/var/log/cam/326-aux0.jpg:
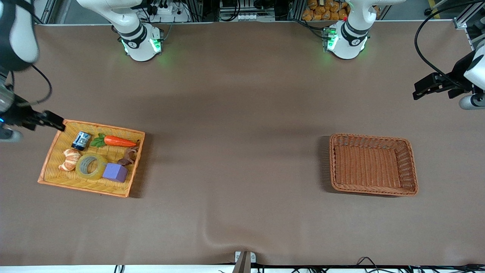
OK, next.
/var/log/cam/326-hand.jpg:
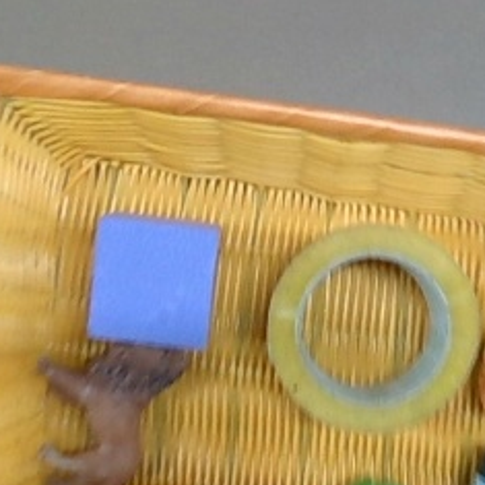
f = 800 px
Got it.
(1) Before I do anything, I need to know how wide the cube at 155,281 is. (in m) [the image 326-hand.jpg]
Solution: 0.060m
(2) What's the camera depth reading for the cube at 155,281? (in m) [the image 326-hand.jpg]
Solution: 0.393m
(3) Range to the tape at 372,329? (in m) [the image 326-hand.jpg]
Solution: 0.460m
